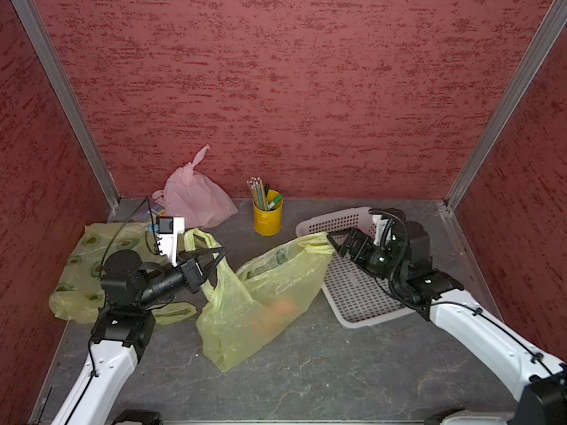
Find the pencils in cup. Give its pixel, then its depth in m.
(264, 196), 1.058 m
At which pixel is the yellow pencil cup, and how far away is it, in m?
(265, 222), 1.078 m
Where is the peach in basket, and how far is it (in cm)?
(264, 322), 77.1 cm
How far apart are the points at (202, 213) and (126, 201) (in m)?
0.385
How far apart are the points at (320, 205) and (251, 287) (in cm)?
54.2
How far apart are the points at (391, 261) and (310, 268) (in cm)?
20.5
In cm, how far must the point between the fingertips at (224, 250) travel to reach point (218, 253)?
1.4
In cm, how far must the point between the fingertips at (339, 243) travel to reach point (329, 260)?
5.4
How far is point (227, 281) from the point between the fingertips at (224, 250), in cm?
6.2
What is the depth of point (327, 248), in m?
0.778
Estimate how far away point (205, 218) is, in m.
1.038
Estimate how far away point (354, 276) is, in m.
1.037
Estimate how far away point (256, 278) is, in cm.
80.6
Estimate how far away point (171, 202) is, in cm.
101.6
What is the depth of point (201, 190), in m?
1.073
